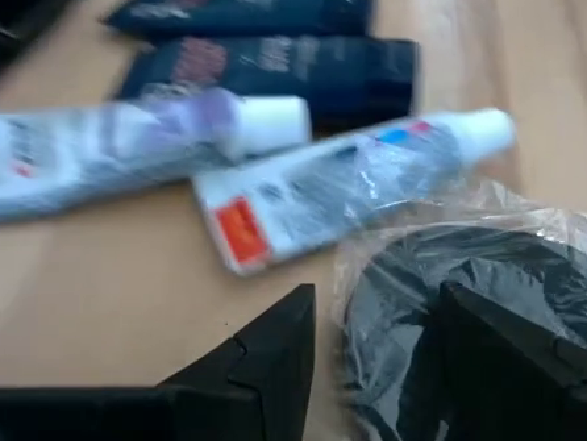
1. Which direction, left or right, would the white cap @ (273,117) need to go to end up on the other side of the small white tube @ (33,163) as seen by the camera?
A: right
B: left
B
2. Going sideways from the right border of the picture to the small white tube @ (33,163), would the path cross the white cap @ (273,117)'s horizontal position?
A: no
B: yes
B
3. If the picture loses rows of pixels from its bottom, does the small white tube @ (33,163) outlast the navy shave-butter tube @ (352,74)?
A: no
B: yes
A
